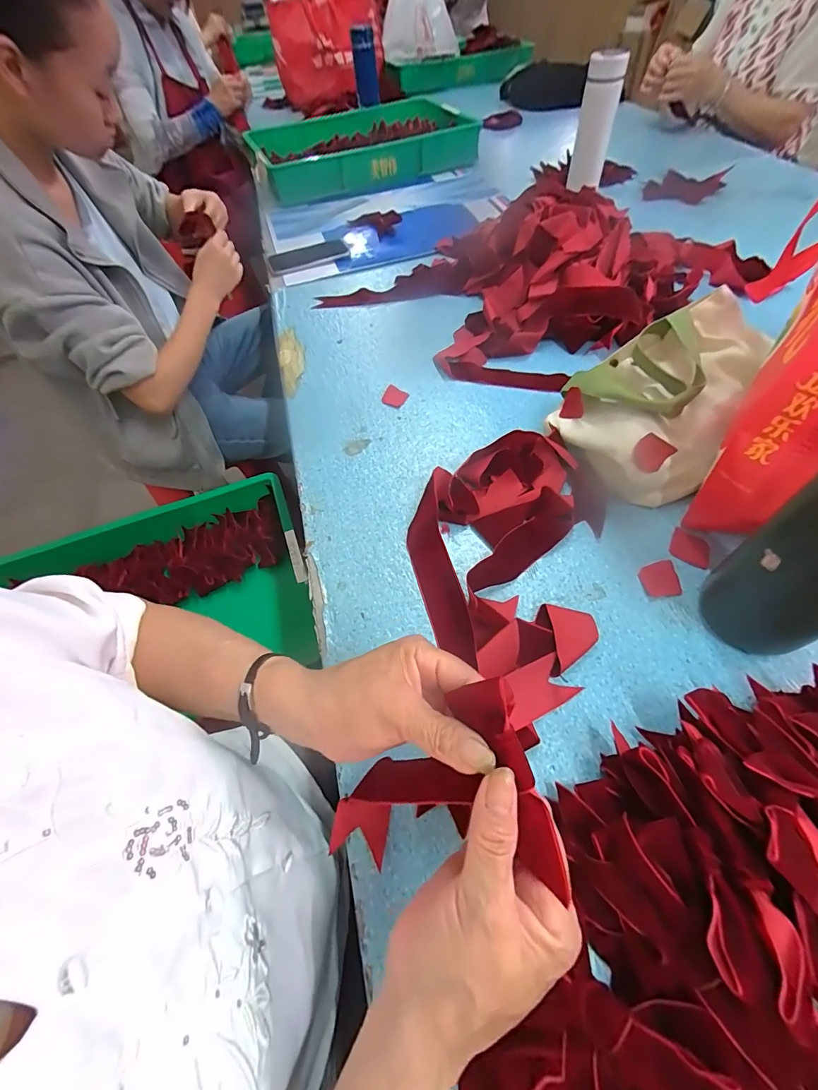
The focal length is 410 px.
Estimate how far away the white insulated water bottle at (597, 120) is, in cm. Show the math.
Endpoints: (611, 49), (583, 187)
Actual span ≈ 27.7 cm
Span in the image = √((611 - 583)² + (187 - 49)²) = 141 px
Distance from the camera = focal length × actual span / span in the image = 410 × 27.7 / 141 = 80.5 cm
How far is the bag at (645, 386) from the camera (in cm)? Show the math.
Endpoints: (579, 458), (739, 304)
Actual span ≈ 24.6 cm
Span in the image = √((739 - 579)² + (458 - 304)²) = 222 px
Distance from the camera = focal length × actual span / span in the image = 410 × 24.6 / 222 = 45.4 cm
